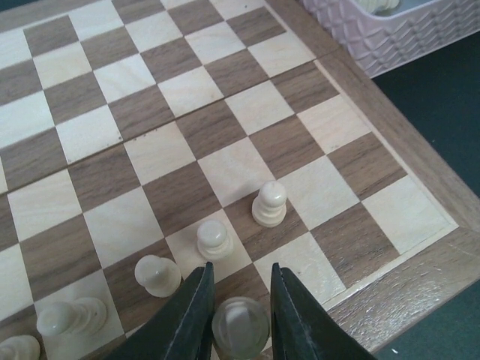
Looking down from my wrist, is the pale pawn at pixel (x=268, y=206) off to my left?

No.

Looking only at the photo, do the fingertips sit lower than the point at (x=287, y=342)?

No.

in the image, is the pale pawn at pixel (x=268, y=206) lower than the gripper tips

No.

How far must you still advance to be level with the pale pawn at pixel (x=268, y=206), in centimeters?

3.3 cm.

